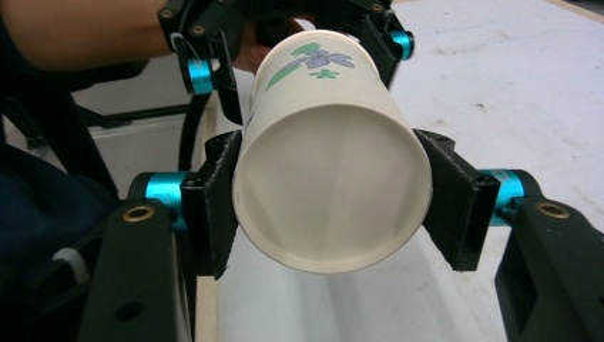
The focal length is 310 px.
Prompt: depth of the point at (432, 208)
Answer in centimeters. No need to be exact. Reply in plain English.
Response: About 9cm from the camera.

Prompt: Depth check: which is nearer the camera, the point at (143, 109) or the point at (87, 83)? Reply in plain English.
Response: Going with the point at (87, 83).

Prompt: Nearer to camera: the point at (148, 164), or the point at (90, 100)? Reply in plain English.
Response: Looks like the point at (148, 164).

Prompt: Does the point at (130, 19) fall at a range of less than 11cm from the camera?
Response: No

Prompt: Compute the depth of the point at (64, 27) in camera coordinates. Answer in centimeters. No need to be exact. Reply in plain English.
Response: Around 28cm.

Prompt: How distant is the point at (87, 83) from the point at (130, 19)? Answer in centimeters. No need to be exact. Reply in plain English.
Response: Straight line: 13cm.

